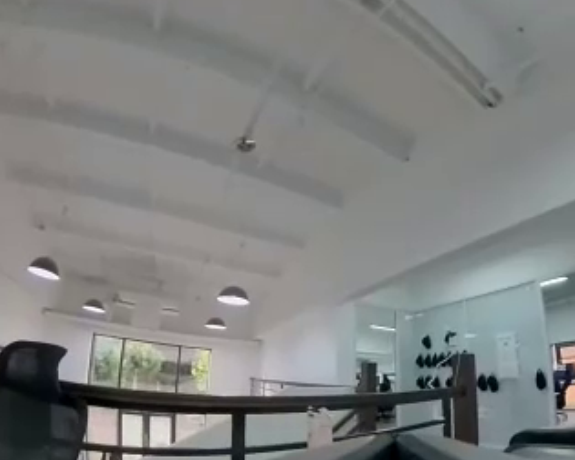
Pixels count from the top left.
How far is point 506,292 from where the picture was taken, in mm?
3093mm

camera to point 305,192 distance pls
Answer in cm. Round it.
418cm

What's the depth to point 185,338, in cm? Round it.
663cm

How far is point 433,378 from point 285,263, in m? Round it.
3.89m

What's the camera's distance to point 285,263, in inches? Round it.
244in

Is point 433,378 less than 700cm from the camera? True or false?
true

